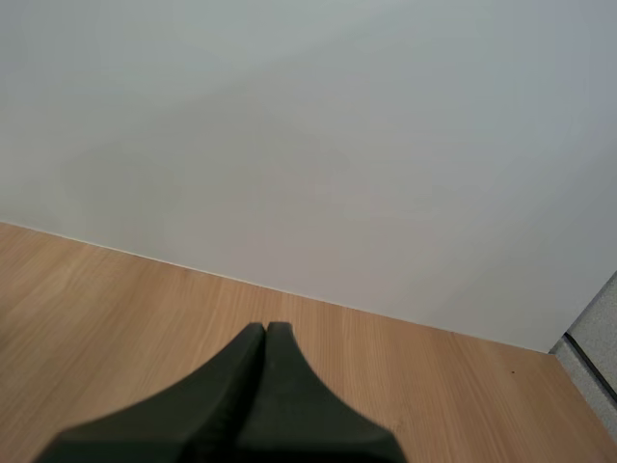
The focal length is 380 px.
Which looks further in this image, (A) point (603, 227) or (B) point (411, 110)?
(A) point (603, 227)

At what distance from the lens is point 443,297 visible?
0.503 meters

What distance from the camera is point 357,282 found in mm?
497

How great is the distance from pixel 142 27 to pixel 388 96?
0.246 m

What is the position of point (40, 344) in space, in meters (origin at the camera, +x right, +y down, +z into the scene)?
(-0.256, 0.104, 0.350)

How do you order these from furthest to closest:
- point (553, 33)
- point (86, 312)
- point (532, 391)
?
point (532, 391)
point (86, 312)
point (553, 33)

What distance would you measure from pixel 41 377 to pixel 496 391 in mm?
487

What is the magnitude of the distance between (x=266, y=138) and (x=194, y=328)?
8.83 inches

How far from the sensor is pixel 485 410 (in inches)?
16.81

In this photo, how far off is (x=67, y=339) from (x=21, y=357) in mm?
38

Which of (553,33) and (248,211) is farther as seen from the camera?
(248,211)

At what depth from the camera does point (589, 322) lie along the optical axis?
1.652ft

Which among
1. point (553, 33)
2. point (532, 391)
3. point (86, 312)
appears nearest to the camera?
point (553, 33)

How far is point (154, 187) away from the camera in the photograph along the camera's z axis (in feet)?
1.446

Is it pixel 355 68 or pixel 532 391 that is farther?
pixel 532 391

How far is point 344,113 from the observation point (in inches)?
15.09

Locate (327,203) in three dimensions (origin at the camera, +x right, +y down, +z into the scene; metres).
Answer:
(0.019, -0.038, 0.439)

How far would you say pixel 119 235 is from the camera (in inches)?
18.88

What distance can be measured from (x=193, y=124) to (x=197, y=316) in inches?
8.48

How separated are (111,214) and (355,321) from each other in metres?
0.340

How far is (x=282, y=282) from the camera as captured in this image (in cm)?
50.3

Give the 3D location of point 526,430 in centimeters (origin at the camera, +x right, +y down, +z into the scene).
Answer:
(24.3, 22.0, 41.7)

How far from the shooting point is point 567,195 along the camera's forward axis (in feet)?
1.375
